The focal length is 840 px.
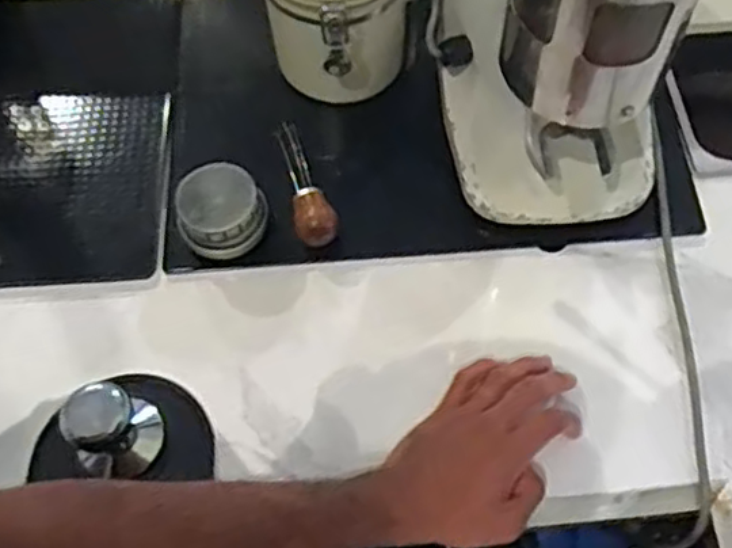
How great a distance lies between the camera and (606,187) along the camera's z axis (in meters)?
0.669

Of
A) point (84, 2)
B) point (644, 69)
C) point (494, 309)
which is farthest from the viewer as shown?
point (84, 2)

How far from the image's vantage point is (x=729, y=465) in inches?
23.76

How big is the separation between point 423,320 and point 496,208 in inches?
4.23

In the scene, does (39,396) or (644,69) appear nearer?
(644,69)

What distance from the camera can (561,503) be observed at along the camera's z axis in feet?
1.981

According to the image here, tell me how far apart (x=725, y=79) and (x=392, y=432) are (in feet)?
1.488

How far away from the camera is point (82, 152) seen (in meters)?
0.789

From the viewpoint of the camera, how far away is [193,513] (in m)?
0.494

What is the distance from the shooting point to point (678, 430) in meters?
0.614

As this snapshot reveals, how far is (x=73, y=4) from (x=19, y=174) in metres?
0.172

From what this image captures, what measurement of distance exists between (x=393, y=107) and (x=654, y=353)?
11.80 inches

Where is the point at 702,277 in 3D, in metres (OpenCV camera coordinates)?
(0.274, 0.003, 0.665)

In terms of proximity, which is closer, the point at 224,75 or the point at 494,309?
the point at 494,309

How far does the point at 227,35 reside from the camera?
2.593ft

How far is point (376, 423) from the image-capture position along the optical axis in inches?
24.57

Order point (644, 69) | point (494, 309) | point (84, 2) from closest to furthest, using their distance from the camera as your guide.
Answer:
point (644, 69) < point (494, 309) < point (84, 2)

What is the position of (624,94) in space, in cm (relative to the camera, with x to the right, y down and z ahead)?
(17.1, -11.9, 53.6)

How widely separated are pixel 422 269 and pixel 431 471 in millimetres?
173

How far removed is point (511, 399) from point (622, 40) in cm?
26.3

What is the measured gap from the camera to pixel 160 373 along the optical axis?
0.642m

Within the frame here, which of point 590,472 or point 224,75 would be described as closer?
point 590,472

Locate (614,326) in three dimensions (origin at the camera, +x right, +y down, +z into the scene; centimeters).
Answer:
(19.7, 4.1, 65.8)
